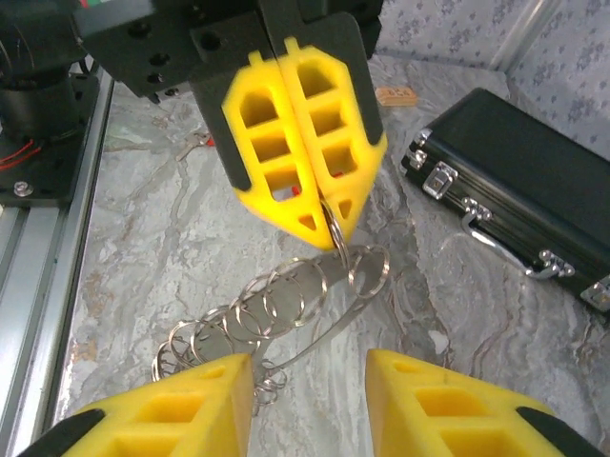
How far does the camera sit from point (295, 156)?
4.49 inches

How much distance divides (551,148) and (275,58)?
471mm

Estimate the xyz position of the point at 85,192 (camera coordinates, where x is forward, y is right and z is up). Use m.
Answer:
(0.341, -0.204, 0.033)

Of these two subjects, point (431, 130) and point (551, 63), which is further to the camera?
point (551, 63)

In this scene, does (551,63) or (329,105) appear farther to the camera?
(551,63)

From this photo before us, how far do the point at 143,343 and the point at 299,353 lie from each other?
0.116 meters

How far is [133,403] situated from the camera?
0.067 m

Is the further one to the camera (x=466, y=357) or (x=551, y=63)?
(x=551, y=63)

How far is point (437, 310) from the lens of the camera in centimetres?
34.7

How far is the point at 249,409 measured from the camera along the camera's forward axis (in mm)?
89

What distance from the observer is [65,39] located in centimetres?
28.9

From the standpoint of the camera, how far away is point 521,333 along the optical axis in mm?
353

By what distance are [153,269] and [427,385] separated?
11.01 inches

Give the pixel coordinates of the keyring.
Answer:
(315, 286)

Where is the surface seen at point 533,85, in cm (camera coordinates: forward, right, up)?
(72.9, 44.9, 28.5)

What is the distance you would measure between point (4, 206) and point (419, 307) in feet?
1.234

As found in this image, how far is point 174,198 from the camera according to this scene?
1.178 feet

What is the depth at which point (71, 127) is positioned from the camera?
0.355 metres
